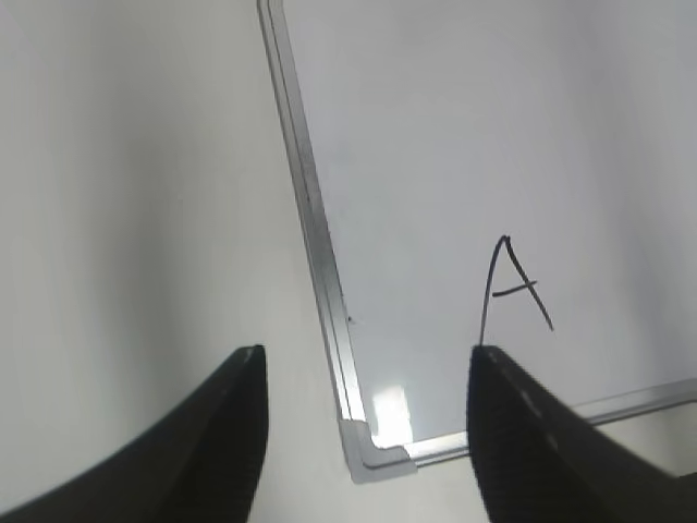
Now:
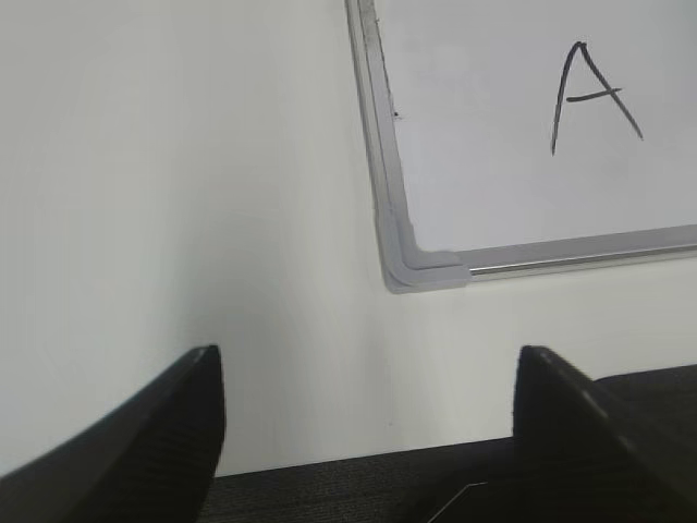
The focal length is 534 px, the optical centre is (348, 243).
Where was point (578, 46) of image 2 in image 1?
[503, 240]
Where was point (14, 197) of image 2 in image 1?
[9, 430]
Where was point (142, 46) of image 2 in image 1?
[103, 258]
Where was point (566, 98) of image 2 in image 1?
[492, 293]
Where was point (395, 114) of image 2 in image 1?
[349, 319]
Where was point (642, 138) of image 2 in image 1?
[552, 330]
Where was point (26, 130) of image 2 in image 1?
[5, 359]
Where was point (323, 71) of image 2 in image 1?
[282, 275]
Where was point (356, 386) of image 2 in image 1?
out of view
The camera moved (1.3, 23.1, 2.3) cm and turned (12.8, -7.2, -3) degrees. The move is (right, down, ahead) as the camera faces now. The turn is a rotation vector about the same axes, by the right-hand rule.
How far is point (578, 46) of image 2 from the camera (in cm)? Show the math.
Same point in image 1: (503, 240)
Lens distortion: small
Without the rotation = (503, 240) rotated by (-12.8, 7.2, 3) degrees = (581, 375)
Disparity in y = 375 − 46 = 329 px
Pixels from centre = 375 − 243 = 132 px
Depth = (focal length × move down − pixels from centre × move ahead) ÷ disparity = (534 × 23.1 − 132 × 2.3) ÷ 329 = (12335.4 − 303.6) ÷ 329 = 12031.8 ÷ 329 = 36.6 cm
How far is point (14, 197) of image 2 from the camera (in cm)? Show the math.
Same point in image 1: (9, 430)
Lens distortion: small
Without the rotation = (9, 430) rotated by (-12.8, 7.2, 3) degrees = (55, 540)
Disparity in y = 540 − 197 = 343 px
Pixels from centre = 540 − 243 = 297 px
Depth = (focal length × move down − pixels from centre × move ahead) ÷ disparity = (534 × 23.1 − 297 × 2.3) ÷ 343 = (12335.4 − 683.1) ÷ 343 = 11652.3 ÷ 343 = 34.0 cm
